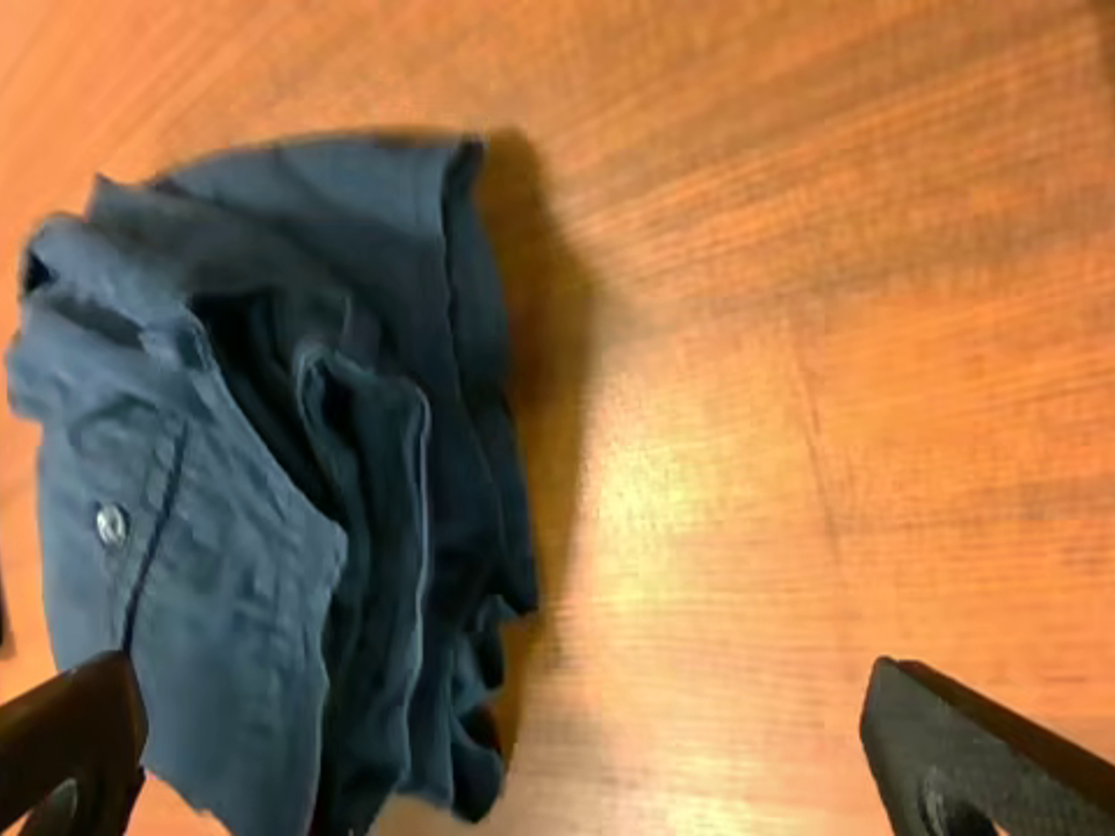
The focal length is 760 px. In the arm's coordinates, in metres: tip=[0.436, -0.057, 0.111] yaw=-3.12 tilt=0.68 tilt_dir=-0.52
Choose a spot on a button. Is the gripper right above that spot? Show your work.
Button: at (112, 525)
Where the gripper would land: (790, 516)
Offset right in the picture ≈ -0.206 m
Offset up in the picture ≈ -0.020 m
Picture right, in the arm's axes = (cos(yaw), sin(yaw)) = (cos(-3.12), sin(-3.12)) = (-1.000, -0.022)
Picture up, in the arm's axes = (-sin(yaw), cos(yaw)) = (0.022, -1.000)
Move = offset right * picture right + offset up * picture up = -0.206 * (-1.000, -0.022) + (-0.020) * (0.022, -1.000) = (0.206, 0.025) m
New position = tip + move = (0.436, -0.057) + (0.206, 0.025) = (0.642, -0.032) m
Distance to move = sqrt(0.206^2 + 0.025^2) = 0.208 m
Lined up (within 0.02 m)? 0.208 >= 0.02, so no
